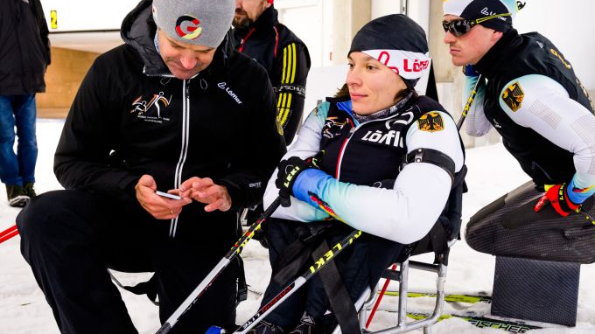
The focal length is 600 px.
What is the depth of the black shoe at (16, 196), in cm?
509.0
